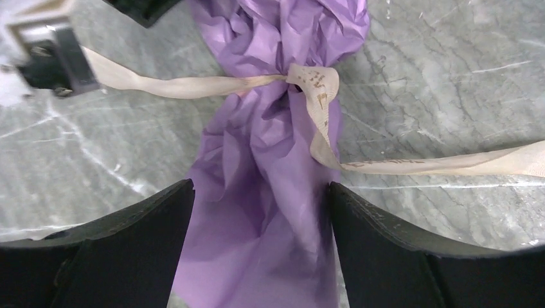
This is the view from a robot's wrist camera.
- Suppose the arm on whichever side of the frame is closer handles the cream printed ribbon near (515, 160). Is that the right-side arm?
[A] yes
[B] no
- [A] yes
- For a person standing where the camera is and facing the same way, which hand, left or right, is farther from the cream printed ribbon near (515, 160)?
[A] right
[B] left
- [B] left
